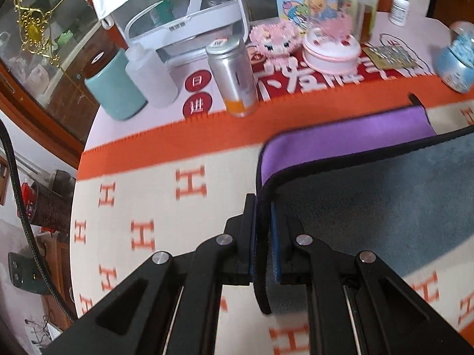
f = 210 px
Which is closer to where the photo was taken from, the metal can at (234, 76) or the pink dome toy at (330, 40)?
the metal can
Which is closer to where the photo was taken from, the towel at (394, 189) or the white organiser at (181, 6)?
the towel
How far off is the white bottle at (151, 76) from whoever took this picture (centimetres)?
approx. 29.1 cm
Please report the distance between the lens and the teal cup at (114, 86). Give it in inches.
approx. 11.2 in
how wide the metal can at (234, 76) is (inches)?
approx. 1.9 in
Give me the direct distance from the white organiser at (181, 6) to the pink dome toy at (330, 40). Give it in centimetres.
approx. 27.7 cm
